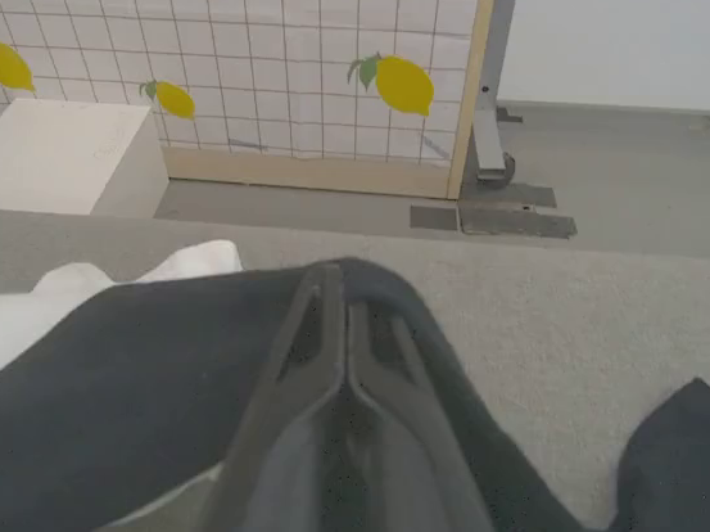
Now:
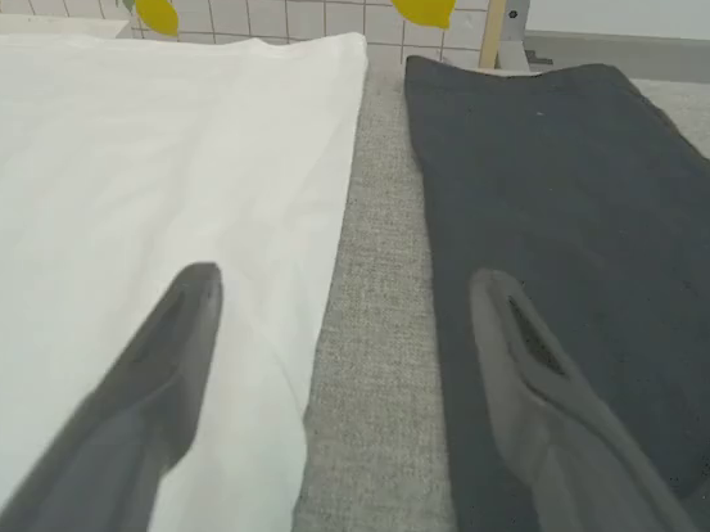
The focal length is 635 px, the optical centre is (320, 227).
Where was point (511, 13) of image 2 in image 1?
[483, 91]
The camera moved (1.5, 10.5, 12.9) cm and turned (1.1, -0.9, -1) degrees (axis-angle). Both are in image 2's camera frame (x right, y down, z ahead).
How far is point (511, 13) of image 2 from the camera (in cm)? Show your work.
Match in image 1: (483, 91)
Lens distortion: small
With the camera's turn undone = (483, 91) rotated by (-1.1, 0.9, 1) degrees = (495, 106)
Shift in y = 106 - 13 = 93 px
Pixels from centre = 106 - 227 = -121 px
Depth = (focal length × move down - pixels from centre × move ahead) / shift = (635 × 10.5 - (-121) × 12.9) / 93 = (6667.5 - (-1560.9)) / 93 = 8228.4 / 93 = 88.5 cm
